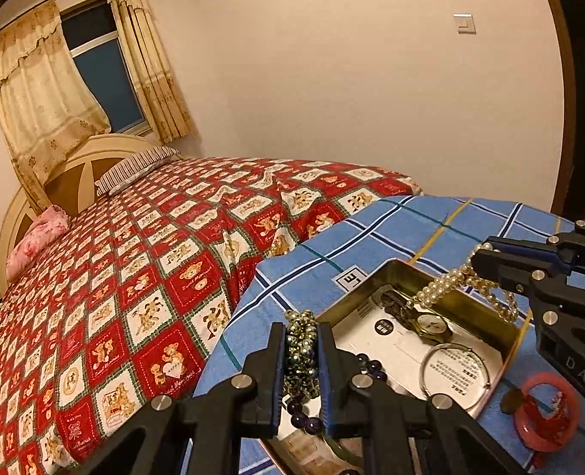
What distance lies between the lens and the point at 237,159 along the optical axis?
1.103 metres

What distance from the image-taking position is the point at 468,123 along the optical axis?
94.3 cm

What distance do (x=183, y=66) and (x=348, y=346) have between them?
2465 millimetres

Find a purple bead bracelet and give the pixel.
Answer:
[371, 366]

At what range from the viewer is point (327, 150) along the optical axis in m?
1.713

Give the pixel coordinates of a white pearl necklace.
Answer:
(450, 282)

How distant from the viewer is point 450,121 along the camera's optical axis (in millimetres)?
1006

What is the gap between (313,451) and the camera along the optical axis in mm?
150

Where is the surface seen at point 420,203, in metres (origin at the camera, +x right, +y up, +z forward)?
(0.195, 0.056, 0.369)

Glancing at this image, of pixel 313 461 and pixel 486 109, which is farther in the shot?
pixel 486 109

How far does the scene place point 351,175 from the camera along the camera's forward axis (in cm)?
56.5

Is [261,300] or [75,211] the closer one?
[261,300]

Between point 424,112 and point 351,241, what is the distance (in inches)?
44.42

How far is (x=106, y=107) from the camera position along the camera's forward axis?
151.6cm

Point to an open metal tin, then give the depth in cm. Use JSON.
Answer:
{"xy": [386, 273], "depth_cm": 25.3}

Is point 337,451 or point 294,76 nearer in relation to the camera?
point 337,451

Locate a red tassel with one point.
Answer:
(549, 426)

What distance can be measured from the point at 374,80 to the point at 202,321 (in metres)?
1.384

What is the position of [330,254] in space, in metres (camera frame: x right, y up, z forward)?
(0.047, -0.021, 0.327)

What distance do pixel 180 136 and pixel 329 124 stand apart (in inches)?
47.34

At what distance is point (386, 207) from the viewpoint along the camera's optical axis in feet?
1.248

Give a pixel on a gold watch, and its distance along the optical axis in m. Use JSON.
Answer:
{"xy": [430, 323], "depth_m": 0.208}

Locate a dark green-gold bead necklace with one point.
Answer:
(301, 344)
